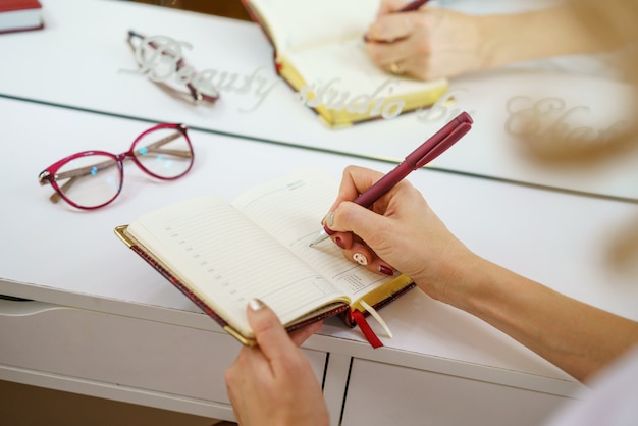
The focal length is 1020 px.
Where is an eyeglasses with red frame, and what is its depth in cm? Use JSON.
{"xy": [109, 168], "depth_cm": 81.4}
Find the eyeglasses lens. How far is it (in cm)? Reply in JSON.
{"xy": [90, 179], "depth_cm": 80.2}
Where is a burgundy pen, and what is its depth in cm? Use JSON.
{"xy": [411, 163], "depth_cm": 71.2}
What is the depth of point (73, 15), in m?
0.933
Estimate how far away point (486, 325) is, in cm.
72.8
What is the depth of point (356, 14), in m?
0.886
